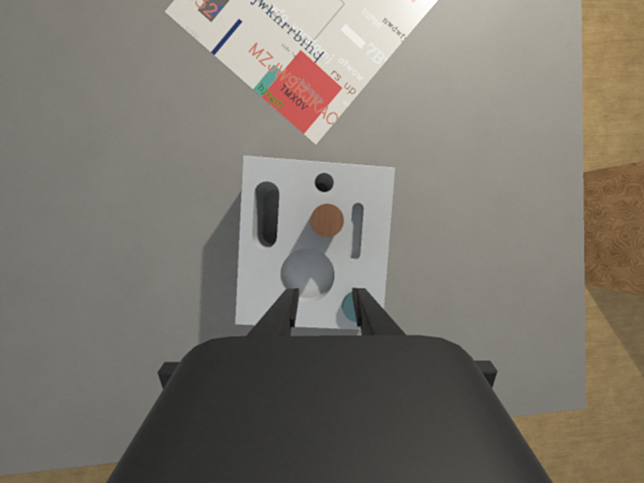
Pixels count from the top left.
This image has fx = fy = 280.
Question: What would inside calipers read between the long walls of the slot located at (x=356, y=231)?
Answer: 1 centimetre

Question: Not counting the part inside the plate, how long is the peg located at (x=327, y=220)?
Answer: 2 centimetres

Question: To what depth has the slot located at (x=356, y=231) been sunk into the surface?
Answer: 1 centimetre

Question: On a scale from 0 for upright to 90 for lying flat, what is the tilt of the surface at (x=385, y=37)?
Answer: 90°

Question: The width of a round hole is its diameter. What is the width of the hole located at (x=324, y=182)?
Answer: 2 centimetres

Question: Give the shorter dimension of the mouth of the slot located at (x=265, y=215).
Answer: 2 centimetres

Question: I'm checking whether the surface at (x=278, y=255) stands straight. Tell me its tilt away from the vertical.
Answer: 90°

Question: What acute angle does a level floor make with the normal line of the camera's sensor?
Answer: 85°

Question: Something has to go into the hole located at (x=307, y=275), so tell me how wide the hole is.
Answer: 5 centimetres

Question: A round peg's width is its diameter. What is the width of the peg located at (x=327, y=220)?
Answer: 3 centimetres

